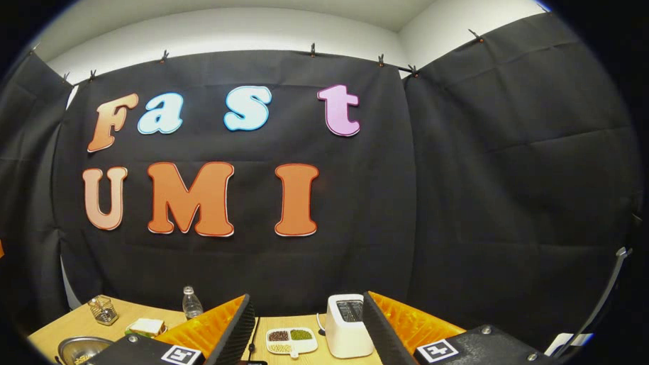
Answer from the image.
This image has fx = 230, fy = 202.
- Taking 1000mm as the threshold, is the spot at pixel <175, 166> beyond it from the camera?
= No.
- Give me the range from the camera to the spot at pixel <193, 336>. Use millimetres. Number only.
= 70
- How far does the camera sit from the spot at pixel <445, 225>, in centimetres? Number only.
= 85.5
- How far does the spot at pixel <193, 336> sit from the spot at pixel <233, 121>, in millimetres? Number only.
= 907
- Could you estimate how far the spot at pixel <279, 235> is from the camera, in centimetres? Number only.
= 82.9
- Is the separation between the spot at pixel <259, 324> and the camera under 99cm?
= Yes.
